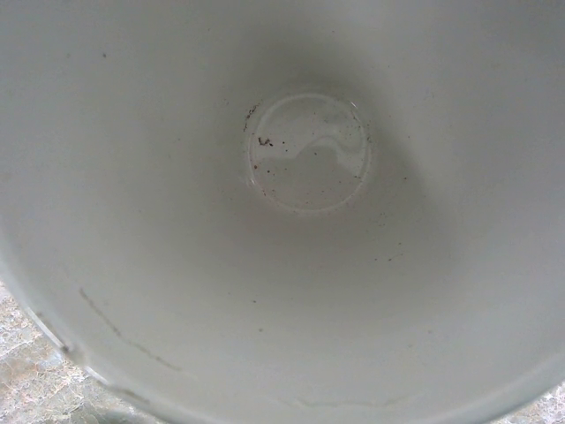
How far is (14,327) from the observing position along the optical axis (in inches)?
6.18

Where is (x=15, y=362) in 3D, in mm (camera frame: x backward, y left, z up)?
(-158, 125, -69)

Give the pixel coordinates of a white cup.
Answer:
(309, 221)

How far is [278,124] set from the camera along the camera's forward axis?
13.6cm

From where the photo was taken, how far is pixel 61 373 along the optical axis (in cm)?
15.6

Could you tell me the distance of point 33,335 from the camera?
156 mm

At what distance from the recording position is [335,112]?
5.41 inches

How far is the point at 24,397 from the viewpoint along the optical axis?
159 mm

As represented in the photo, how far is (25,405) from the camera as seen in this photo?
0.159 m

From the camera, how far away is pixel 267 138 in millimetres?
137

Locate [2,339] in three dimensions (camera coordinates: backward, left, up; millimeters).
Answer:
(-158, 131, -59)
